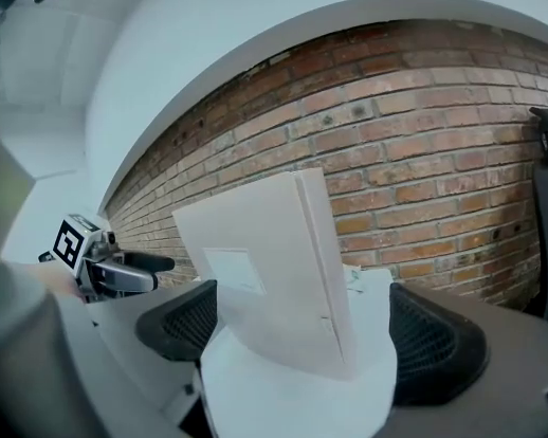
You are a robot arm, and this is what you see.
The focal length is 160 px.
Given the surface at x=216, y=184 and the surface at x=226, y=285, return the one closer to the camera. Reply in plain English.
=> The surface at x=226, y=285, by the look of it.
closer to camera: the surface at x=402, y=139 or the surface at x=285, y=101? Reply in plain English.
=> The surface at x=402, y=139, by the look of it.
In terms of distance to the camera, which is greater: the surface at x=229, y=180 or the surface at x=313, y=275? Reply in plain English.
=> The surface at x=229, y=180, by depth.
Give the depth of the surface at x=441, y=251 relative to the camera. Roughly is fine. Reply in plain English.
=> The surface at x=441, y=251 sits about 0.31 m away.
